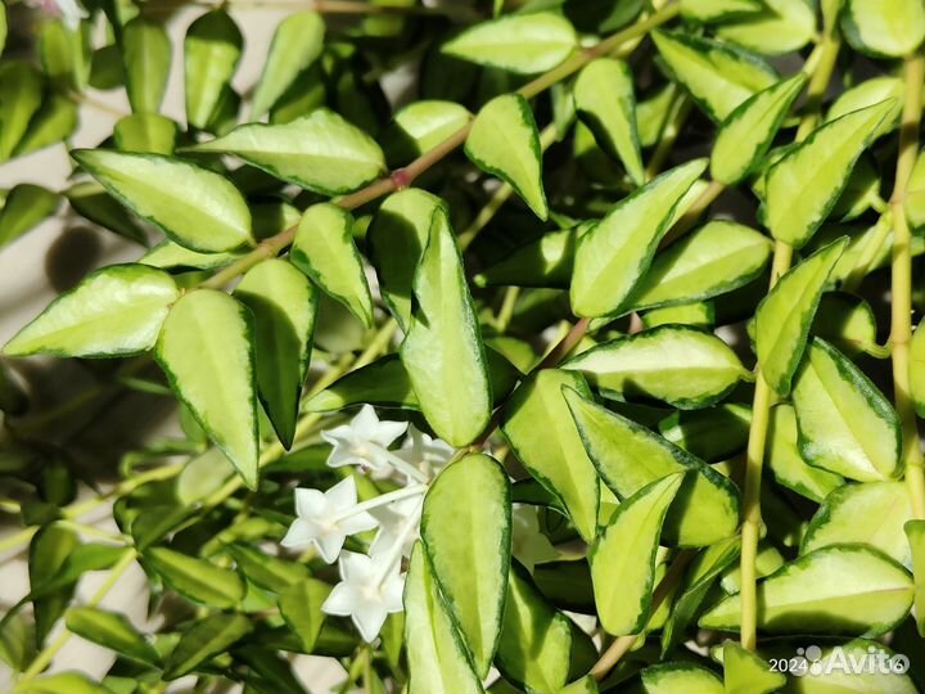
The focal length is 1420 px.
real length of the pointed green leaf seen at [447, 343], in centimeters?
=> Approx. 4.3 cm
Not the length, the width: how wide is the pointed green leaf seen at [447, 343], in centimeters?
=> Approx. 1.5 cm
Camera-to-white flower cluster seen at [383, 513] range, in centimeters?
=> Approx. 30.4 cm
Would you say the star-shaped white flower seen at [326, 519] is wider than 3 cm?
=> No
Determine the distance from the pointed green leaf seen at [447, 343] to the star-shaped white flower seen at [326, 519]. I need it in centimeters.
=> Approx. 5.9 cm
